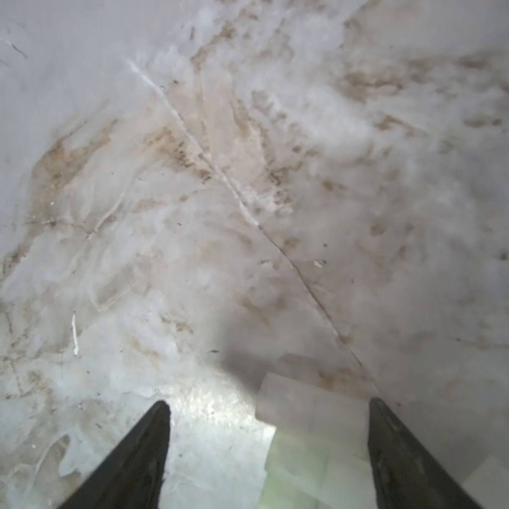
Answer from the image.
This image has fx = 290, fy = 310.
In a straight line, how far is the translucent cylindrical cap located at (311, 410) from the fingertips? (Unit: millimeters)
17

